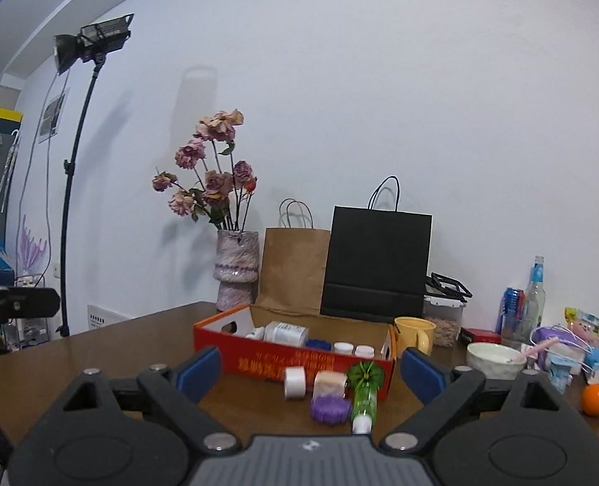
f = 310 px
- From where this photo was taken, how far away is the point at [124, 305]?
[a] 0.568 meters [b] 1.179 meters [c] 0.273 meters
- [b] 1.179 meters
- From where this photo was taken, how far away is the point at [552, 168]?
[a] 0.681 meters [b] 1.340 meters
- [a] 0.681 meters
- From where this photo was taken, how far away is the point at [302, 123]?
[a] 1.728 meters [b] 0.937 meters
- [b] 0.937 meters
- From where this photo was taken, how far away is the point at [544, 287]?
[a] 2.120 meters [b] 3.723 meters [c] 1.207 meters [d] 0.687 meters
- [d] 0.687 meters
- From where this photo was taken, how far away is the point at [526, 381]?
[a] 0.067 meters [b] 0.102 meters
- [a] 0.067 meters
